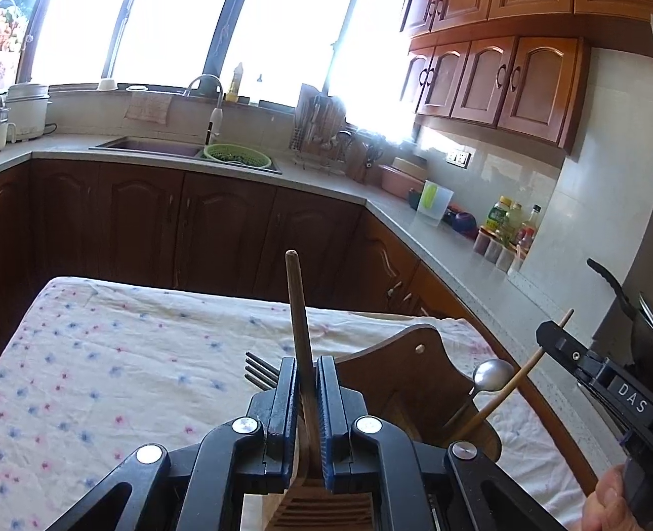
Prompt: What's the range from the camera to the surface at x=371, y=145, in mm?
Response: 1517 mm from the camera.

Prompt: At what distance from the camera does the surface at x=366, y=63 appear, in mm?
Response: 1624 mm or so.

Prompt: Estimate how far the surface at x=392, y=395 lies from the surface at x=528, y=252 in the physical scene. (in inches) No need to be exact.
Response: My estimate is 35 in.

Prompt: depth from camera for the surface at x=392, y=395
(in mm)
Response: That's 192 mm.

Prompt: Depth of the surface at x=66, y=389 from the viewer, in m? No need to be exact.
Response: The surface at x=66, y=389 sits about 0.22 m away.

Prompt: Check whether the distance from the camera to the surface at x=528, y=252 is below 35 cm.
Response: No

